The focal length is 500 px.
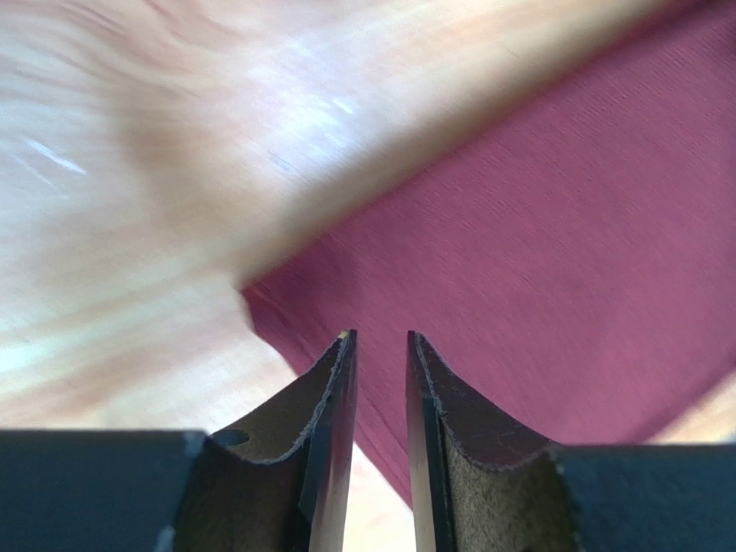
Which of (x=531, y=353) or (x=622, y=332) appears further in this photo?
(x=622, y=332)

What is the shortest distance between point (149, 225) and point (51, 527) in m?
0.13

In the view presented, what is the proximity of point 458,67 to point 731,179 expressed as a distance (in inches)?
6.85

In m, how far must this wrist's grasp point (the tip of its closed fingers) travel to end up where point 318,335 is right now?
0.04

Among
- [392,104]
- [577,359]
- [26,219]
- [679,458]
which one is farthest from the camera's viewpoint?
[577,359]

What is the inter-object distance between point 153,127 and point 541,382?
20.7 cm

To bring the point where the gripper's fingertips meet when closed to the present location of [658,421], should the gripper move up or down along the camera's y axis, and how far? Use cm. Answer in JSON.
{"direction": "down", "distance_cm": 7.4}

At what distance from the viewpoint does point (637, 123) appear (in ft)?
0.66

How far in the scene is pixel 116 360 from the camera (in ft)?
0.52

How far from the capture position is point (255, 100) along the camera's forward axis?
0.14 metres

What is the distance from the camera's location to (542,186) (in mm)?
196

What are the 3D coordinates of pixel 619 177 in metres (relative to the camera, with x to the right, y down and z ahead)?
(0.109, -0.043, 0.211)

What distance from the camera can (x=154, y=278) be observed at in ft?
0.50

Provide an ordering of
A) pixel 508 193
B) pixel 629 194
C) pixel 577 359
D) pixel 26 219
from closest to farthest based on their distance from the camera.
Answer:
pixel 26 219 < pixel 508 193 < pixel 629 194 < pixel 577 359

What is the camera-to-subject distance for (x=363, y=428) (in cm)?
21.2

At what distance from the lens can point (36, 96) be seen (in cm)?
12.4

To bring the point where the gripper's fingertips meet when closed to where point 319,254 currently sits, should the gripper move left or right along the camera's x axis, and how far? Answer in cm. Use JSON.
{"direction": "left", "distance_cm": 2.1}

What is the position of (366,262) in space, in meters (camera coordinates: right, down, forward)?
(-0.001, -0.005, 0.179)

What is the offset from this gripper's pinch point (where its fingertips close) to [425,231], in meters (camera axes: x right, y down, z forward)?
(0.017, -0.037, 0.035)

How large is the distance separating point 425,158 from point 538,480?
15.0 centimetres

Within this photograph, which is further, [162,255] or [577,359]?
[577,359]

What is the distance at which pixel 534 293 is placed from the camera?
0.22 meters

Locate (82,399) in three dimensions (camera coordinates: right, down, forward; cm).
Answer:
(-9.1, 4.0, 16.0)

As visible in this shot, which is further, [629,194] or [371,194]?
[629,194]

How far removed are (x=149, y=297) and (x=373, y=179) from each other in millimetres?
81

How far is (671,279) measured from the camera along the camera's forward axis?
258 millimetres
